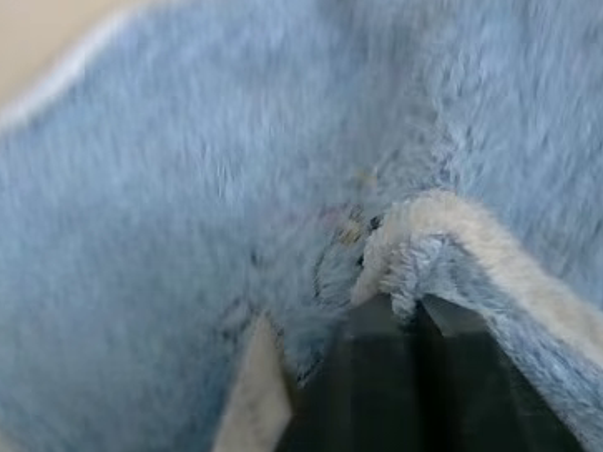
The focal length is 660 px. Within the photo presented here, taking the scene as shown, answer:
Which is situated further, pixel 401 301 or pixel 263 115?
pixel 263 115

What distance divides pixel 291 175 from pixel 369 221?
0.024 m

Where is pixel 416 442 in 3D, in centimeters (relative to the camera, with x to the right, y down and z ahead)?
(1.2, 2.2, 6.4)

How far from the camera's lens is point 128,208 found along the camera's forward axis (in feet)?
0.467

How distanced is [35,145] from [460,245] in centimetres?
10.4

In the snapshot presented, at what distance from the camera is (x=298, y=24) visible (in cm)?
16.7

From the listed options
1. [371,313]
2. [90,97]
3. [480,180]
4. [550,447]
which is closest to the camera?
[550,447]

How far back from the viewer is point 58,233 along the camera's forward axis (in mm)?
142

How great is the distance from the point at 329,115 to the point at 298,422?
89mm

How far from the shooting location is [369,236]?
0.108m

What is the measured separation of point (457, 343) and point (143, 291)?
75mm

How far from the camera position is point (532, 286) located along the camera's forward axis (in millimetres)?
97

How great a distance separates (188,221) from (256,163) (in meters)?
0.019

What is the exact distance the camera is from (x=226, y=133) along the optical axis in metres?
0.151

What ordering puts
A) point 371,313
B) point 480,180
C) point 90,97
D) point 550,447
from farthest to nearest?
point 90,97
point 480,180
point 371,313
point 550,447

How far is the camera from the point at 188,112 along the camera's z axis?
0.155 meters

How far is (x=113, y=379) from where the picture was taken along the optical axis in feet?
0.406

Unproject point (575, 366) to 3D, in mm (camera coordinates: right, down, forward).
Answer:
(41, 21, 93)

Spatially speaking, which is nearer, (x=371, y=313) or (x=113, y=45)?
(x=371, y=313)

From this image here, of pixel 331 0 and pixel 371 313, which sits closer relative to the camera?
pixel 371 313

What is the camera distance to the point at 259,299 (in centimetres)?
12.2

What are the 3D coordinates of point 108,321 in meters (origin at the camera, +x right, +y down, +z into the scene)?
(-0.038, 0.019, 0.131)
